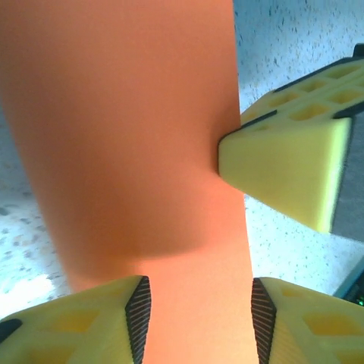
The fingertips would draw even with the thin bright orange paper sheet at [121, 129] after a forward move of 20 mm.
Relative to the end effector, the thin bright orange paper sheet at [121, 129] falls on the left.
